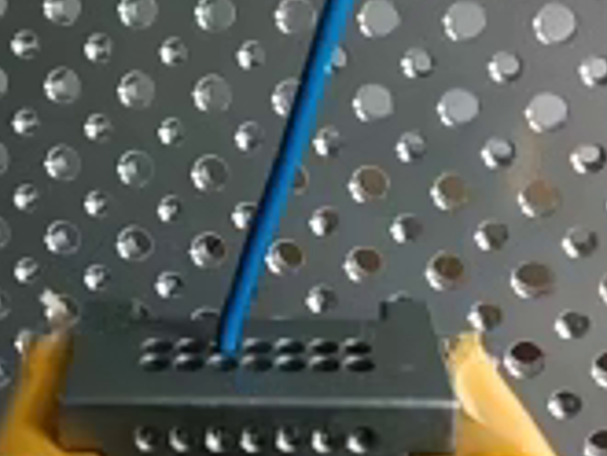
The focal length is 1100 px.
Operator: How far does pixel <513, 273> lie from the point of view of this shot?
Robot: 27.0 centimeters.
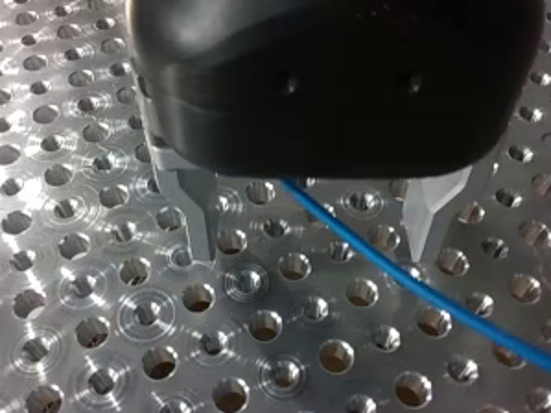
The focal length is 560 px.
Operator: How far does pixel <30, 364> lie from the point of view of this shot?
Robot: 14.2 centimeters.
